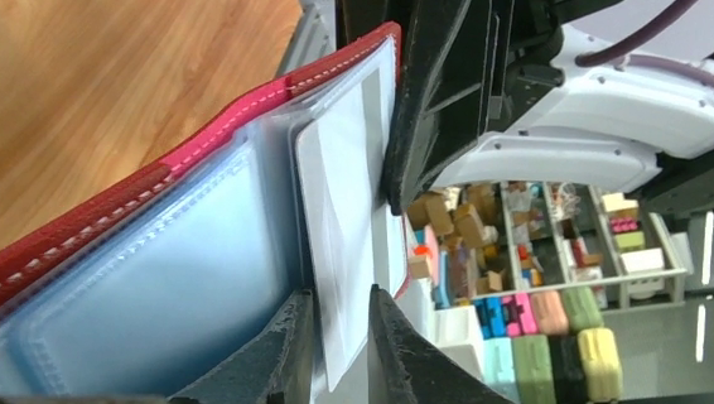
* **the spot at [636, 400] depth value (centimeters):** 399.2
* **camera proximity the spot at [676, 77] vs the spot at [713, 403]:** spot at [676, 77]
* **line length the spot at [405, 75] to the spot at [636, 400] (centimeters):** 459.3
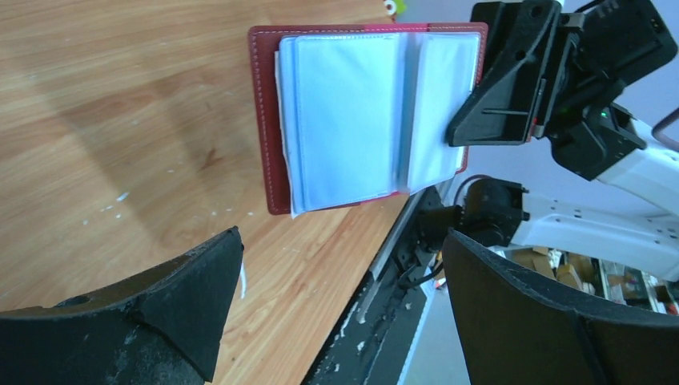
* **the spot at [488, 159] depth value (centimeters):** 75.8
* **camera proximity the spot at [281, 232] vs the spot at [62, 162]:** spot at [62, 162]
* **line length the spot at [281, 232] to the spot at [488, 159] (centimeters):** 58.2
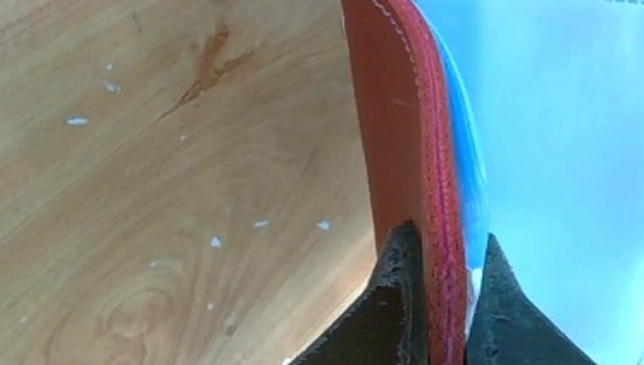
* **the spot at [40, 212] depth value (centimeters):** 17.1
* **camera proximity the spot at [450, 241] vs the spot at [164, 59]:** spot at [450, 241]
* **line length the spot at [164, 59] to the spot at [43, 121] (centimeters):** 3.1
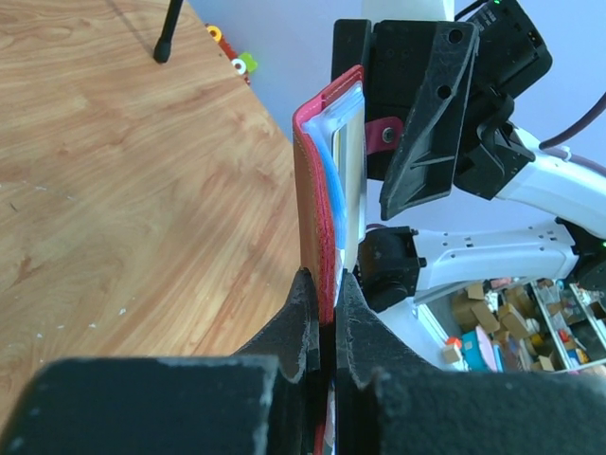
* **the spot at [505, 140] depth value (centimeters):** 35.7
* **camera proximity the spot at [41, 82] vs the spot at [594, 23]:** spot at [41, 82]
* **line length the spot at [41, 82] to the spot at [469, 150] (centimeters):** 36.7
